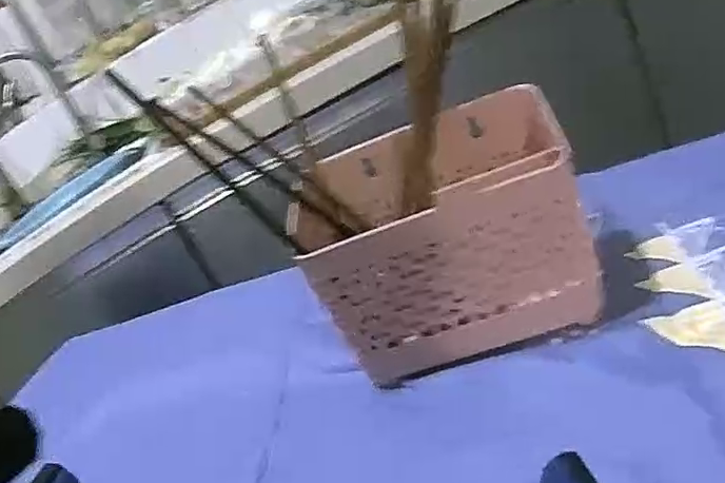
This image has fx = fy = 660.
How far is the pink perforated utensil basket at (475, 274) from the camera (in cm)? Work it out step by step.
Physical size ≈ 15.7 cm
Opposite edges: (307, 279), (577, 197)
Size in the image = √((577 - 307)² + (279 - 197)²) = 282 px
Distance = focal length · physical size / size in the image = 660 · 15.7 / 282 = 36.7 cm
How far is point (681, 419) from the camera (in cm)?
26.7
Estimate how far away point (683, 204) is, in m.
0.40
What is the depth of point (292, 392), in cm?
44.7
